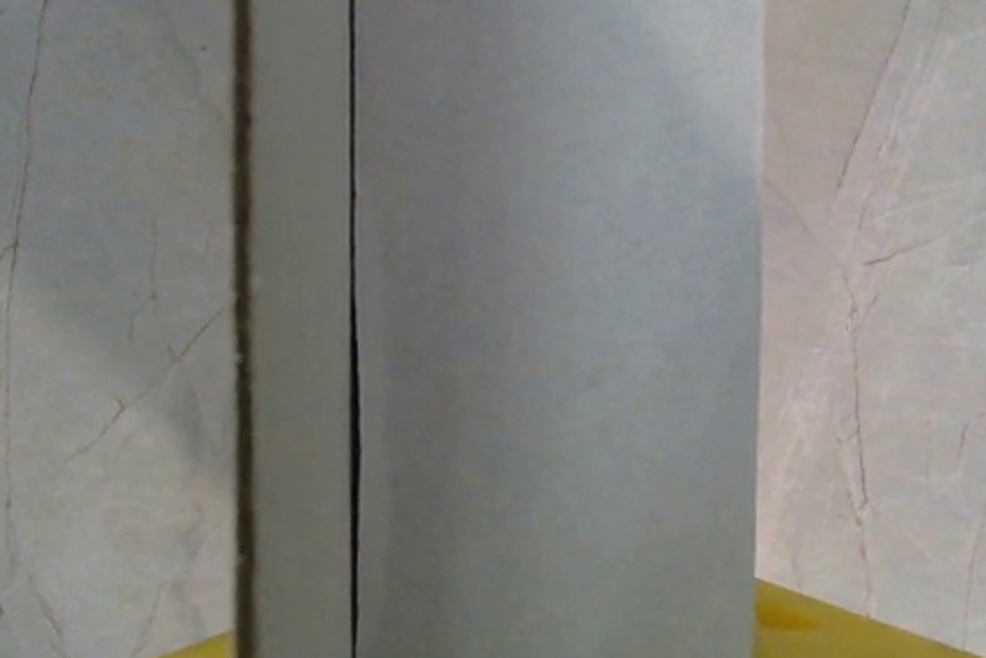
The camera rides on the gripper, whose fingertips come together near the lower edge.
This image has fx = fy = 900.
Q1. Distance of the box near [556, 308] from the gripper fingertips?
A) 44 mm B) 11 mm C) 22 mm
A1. A

